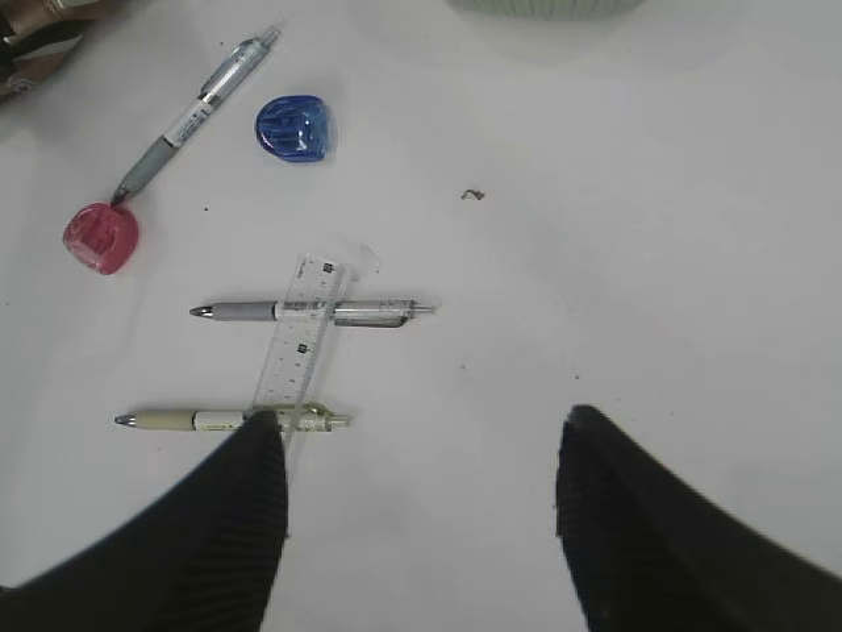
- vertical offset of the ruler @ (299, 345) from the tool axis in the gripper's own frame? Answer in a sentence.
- For the arm to point straight at the ruler @ (299, 345), its up/down shift in gripper coordinates is 11.5 cm down.
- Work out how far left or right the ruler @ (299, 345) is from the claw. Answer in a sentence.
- The TCP must translate sideways to align with the ruler @ (299, 345), by 6.6 cm left.
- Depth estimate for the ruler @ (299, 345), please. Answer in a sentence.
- The ruler @ (299, 345) is at a depth of 38.2 cm.
